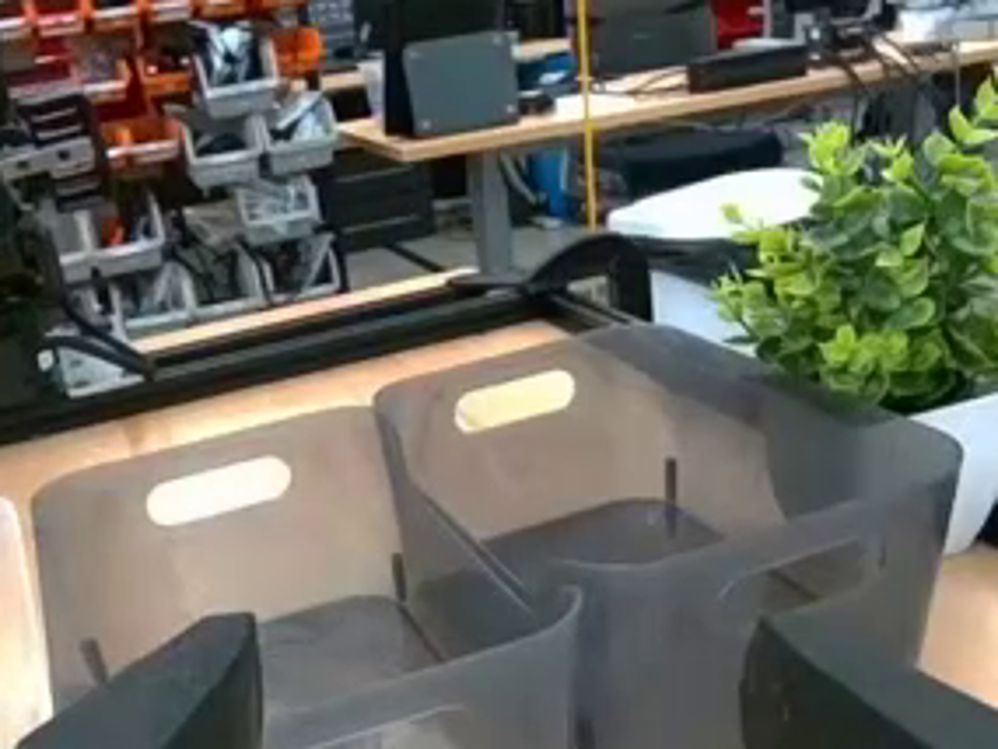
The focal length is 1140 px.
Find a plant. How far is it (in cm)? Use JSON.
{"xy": [884, 302], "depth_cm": 39.3}
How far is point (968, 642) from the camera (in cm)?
40.0
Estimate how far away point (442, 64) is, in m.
2.408
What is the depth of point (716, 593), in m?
0.330
